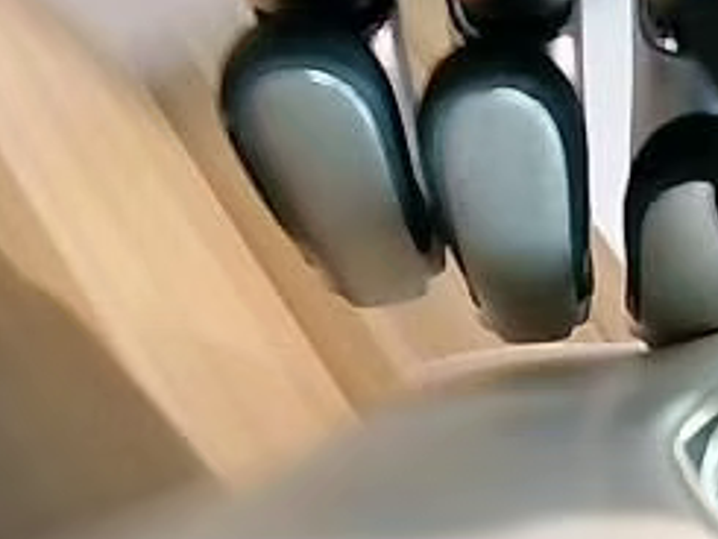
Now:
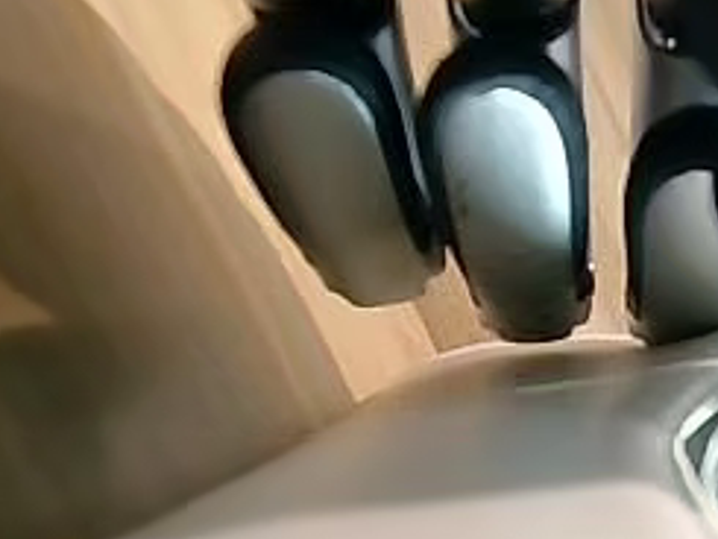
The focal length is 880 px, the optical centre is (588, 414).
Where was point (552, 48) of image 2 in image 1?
on the gripper
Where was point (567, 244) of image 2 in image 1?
on the gripper
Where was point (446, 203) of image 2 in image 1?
on the gripper
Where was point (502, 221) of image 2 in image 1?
moved
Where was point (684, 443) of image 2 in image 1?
moved
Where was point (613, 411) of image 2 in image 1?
moved
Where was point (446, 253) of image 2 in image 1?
on the gripper
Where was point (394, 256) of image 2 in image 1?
on the gripper
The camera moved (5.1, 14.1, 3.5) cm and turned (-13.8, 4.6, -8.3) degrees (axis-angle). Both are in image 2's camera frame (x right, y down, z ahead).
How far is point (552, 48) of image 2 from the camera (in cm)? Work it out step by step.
In image 1: it moves with the camera, so can't triangulate
Depth by eye ≈ 7.4 cm
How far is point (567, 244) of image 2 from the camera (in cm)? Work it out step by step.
In image 1: it moves with the camera, so can't triangulate
Depth by eye ≈ 8.6 cm
